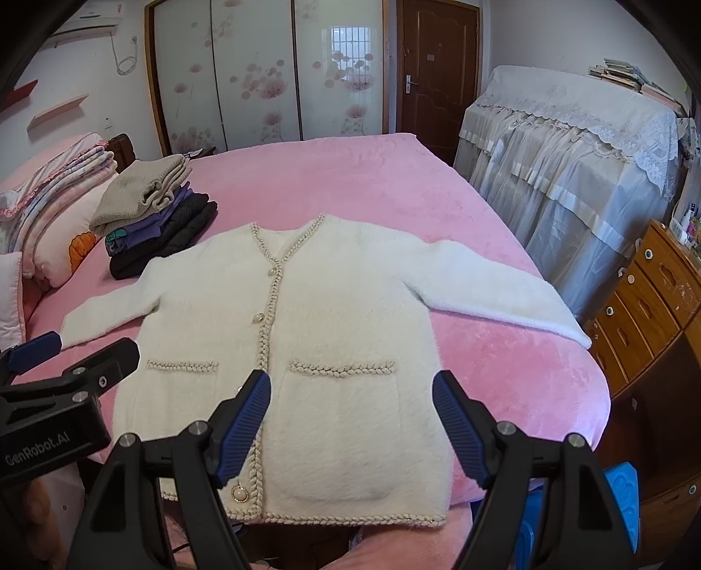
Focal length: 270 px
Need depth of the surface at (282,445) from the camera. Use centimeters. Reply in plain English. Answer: The depth of the surface at (282,445) is 28.7 centimetres.
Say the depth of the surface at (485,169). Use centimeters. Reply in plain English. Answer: The surface at (485,169) lies at roughly 131.8 centimetres from the camera.
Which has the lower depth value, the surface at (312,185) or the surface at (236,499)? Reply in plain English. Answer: Looking at the surface at (312,185) and the surface at (236,499), what sits nearer the lens is the surface at (236,499).
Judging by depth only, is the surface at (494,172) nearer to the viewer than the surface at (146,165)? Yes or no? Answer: no
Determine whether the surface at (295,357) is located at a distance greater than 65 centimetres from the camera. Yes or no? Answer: no
